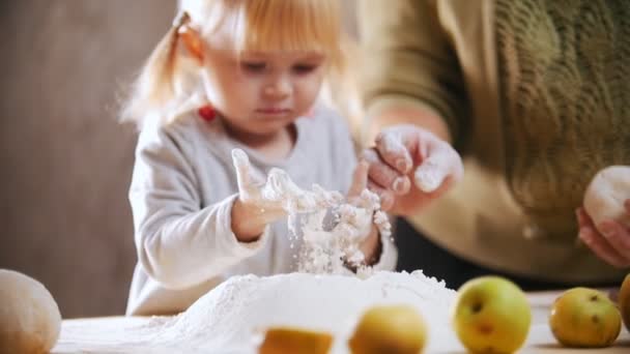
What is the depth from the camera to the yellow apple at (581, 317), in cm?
124.8
